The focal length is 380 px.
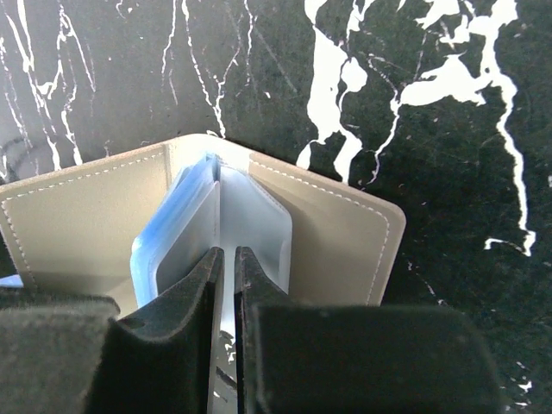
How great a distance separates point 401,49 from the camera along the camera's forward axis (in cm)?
9.6

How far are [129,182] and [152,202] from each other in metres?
0.01

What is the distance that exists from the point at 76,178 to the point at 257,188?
62mm

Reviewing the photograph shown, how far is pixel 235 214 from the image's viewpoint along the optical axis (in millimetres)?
150

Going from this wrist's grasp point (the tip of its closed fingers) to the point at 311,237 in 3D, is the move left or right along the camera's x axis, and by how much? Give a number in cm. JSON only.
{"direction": "right", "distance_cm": 3.2}

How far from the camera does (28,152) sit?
0.909 ft

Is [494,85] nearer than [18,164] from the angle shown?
Yes

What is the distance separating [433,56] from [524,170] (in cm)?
3.4

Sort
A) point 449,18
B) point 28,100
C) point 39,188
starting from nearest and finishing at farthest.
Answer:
point 449,18 → point 39,188 → point 28,100

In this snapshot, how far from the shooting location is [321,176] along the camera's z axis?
12.5 cm

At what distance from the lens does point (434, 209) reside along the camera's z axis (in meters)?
0.11

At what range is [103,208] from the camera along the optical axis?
0.12m

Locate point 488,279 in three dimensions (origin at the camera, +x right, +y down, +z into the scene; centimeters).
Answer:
(5.8, 2.0, 10.7)

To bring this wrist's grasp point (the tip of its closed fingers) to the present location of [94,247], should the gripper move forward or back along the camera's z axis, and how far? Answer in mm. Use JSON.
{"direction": "back", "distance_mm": 20}

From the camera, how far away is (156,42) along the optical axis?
0.481ft

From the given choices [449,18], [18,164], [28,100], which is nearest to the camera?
[449,18]

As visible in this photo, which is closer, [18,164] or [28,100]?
[28,100]

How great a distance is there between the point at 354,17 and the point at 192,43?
0.06 m

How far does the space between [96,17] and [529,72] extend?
0.546ft

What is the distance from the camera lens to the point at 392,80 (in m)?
0.10

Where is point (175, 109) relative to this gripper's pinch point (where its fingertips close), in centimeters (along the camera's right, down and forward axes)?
(-2.3, -6.0, 0.8)

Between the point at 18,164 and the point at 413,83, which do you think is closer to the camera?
the point at 413,83

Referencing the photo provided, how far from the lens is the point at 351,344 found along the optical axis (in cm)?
3.2

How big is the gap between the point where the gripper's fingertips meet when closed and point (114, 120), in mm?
99

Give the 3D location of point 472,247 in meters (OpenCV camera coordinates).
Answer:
(0.053, 0.011, 0.106)

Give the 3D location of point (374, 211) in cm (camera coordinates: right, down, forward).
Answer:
(3.0, 0.1, 11.7)
